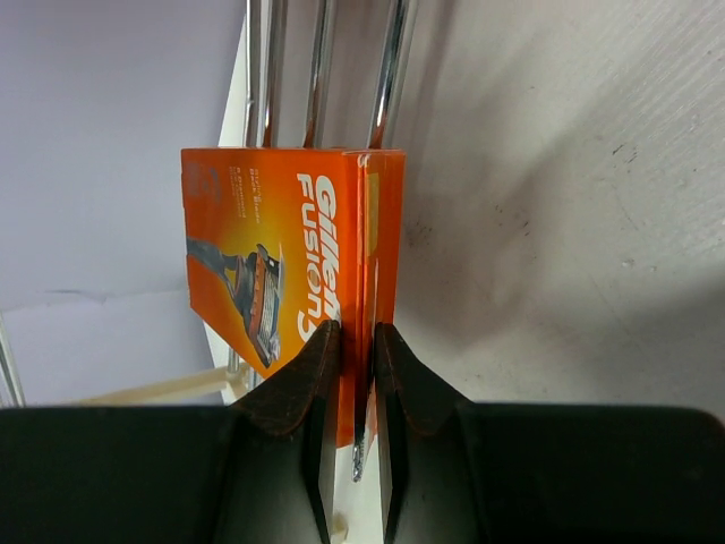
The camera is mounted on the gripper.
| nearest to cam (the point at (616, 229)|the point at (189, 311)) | the point at (616, 229) |
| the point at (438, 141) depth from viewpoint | 17.8 cm |
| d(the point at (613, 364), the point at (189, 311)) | 65.2 cm |
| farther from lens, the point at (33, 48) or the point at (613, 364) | the point at (33, 48) |
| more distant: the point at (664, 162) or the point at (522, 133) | the point at (522, 133) |
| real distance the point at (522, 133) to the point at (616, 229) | 4.4 cm |
